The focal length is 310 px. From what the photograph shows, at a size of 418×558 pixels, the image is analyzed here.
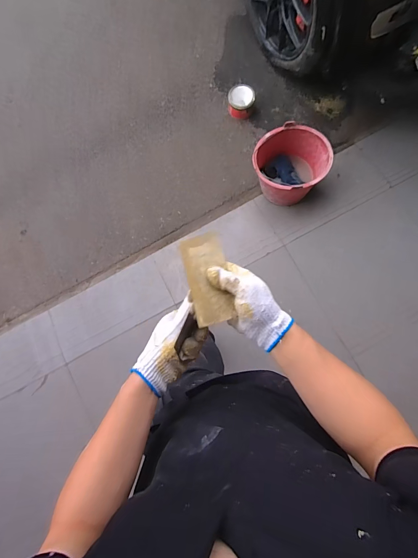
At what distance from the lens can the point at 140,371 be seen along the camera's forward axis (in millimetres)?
458

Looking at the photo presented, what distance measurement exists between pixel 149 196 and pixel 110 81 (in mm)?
678

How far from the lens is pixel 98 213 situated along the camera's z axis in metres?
1.55

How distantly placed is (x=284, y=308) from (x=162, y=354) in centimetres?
102.9

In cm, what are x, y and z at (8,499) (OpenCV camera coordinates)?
(-87.4, 96.0, 135.1)

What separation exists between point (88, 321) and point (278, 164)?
1164mm

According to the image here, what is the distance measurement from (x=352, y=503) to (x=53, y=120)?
77.79 inches

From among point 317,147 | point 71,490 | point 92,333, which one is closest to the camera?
point 71,490

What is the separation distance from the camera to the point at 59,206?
157.8cm

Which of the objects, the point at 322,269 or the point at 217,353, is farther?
the point at 322,269

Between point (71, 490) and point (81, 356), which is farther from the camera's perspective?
point (81, 356)

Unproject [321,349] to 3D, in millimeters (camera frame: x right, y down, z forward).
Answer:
(161, 101, 443)

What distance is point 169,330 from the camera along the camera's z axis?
0.48 metres

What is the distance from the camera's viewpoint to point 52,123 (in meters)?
1.64

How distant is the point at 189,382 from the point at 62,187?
132.7cm

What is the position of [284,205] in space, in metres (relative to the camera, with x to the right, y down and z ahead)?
(0.347, -0.342, 1.436)

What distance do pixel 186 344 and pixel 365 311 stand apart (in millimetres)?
1169

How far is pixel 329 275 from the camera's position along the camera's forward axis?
1417mm

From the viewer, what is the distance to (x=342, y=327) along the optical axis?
1369 millimetres

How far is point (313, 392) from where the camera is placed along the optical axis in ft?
1.43

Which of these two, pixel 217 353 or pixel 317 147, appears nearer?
pixel 217 353

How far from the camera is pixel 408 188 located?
1.37 meters

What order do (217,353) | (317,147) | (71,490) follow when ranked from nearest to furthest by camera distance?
(71,490)
(217,353)
(317,147)
